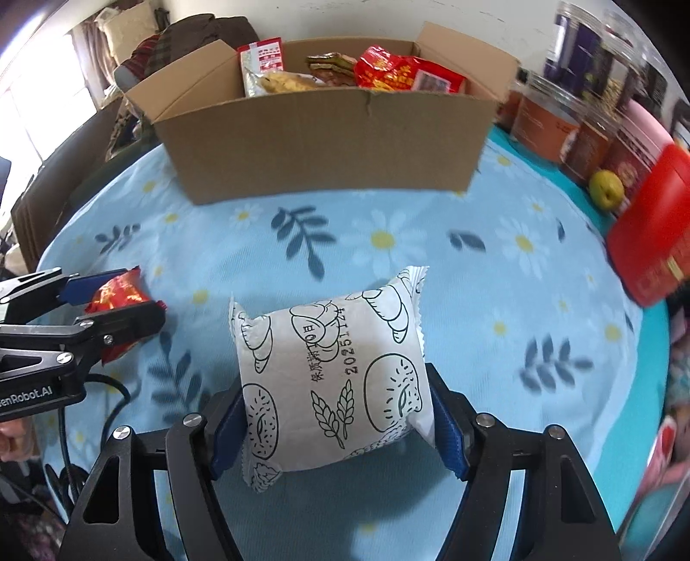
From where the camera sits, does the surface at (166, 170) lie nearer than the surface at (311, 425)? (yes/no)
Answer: no
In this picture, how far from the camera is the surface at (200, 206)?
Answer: 18.8cm
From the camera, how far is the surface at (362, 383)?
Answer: 8.2cm
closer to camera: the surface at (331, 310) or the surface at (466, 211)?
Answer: the surface at (331, 310)
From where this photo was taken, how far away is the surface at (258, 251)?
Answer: 16.1cm
